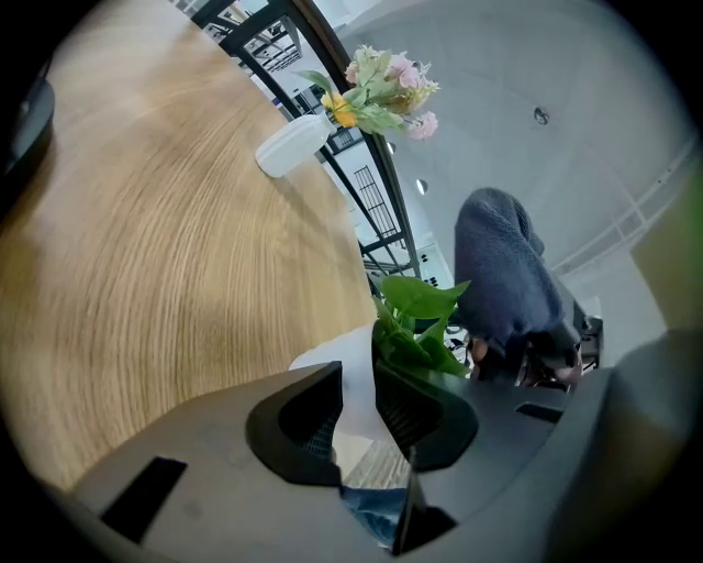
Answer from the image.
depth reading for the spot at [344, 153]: 21.6 feet
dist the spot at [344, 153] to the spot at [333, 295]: 28.4 feet
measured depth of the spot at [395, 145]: 18.7 feet
